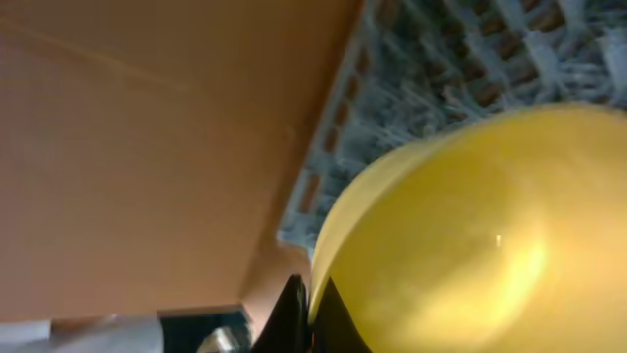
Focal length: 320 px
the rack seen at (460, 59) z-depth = 377 mm.
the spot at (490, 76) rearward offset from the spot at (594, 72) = 67 mm.
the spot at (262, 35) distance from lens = 551 mm.
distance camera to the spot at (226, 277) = 664 mm.
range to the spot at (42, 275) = 477 mm.
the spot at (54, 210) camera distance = 461 mm.
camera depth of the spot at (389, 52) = 426 mm.
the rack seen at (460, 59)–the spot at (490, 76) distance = 43 mm.
